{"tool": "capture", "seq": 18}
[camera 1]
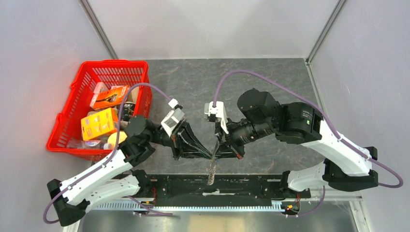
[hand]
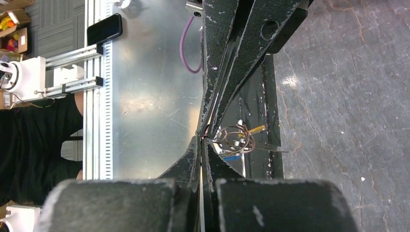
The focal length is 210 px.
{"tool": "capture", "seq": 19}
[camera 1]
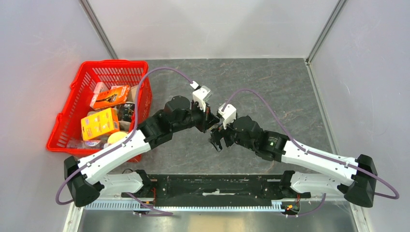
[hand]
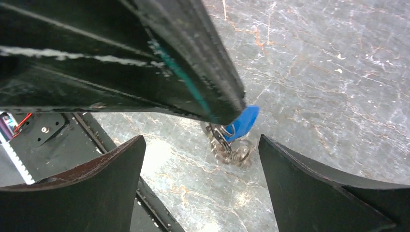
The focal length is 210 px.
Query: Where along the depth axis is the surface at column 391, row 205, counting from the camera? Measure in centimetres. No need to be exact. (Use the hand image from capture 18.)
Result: Depth: 40 cm.
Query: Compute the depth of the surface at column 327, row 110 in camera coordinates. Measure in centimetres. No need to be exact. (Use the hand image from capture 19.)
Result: That's 32 cm.
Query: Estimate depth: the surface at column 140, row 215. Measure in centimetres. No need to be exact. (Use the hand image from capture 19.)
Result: About 32 cm.
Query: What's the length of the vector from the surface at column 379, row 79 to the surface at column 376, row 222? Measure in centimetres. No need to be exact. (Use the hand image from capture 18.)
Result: Best guess: 28 cm.
